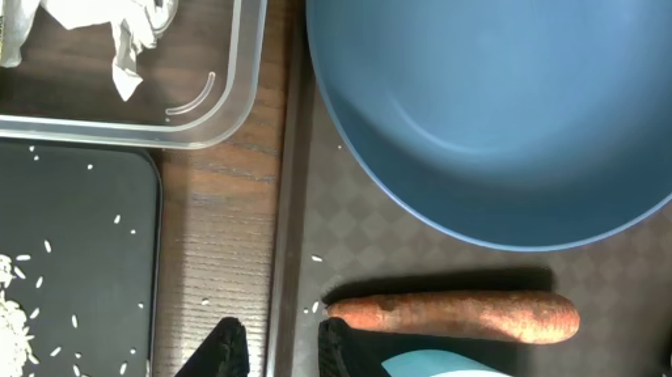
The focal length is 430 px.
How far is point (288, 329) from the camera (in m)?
0.23
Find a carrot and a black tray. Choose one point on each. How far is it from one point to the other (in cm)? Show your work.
Carrot: pixel (524, 317), depth ≈ 21.0 cm
Black tray: pixel (43, 199), depth ≈ 20.8 cm
Offset across the image ≈ 24.5 cm
Depth offset = 21.0 - 20.8 = 0.2 cm
Distance = √(offset across the image² + depth offset²) = √(24.5² + 0.2²) = 24.5 cm
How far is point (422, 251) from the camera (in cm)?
22.9
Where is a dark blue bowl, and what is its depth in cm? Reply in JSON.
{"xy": [503, 59], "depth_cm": 22.3}
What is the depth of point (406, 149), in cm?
21.9
